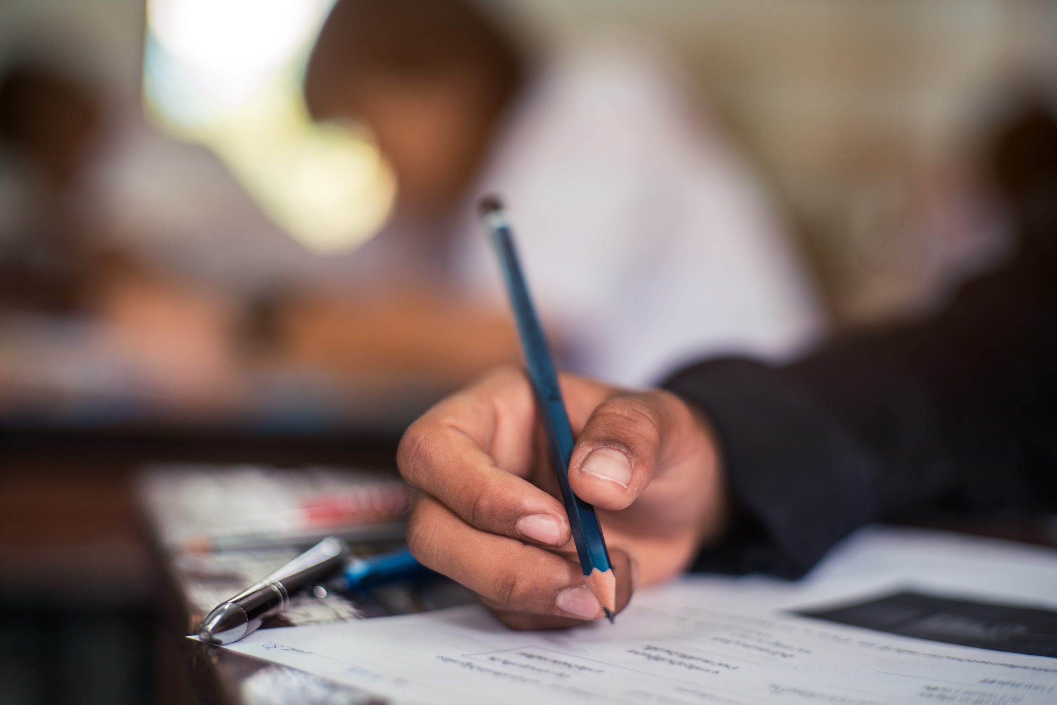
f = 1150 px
In reality, the silver pen is 0.5 in wide.
The blue pen barrel is roughly 0.4 in across.
Between the blue pencil at (550, 411) and the white shirt at (635, 226), the object deeper in the scene is the white shirt.
A grasp on the blue pencil at (550, 411) requires a jaw opening of about 0.3 in.
